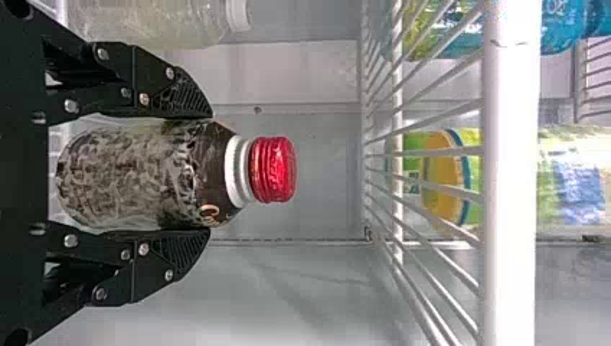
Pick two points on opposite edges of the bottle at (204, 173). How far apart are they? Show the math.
Physical size ≈ 13.5 cm
Endpoints: (56, 180), (294, 170)
Size in the image = √((294 - 56)² + (180 - 170)²) = 238 px
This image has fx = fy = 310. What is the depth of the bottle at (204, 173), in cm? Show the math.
Depth = focal length · physical size / size in the image = 310 · 13.5 / 238 = 17.6 cm
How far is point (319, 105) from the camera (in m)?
0.437
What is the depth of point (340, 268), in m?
0.316
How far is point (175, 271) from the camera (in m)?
0.145
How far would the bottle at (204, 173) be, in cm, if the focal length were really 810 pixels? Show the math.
Depth = focal length · physical size / size in the image = 810 · 13.5 / 238 = 45.9 cm
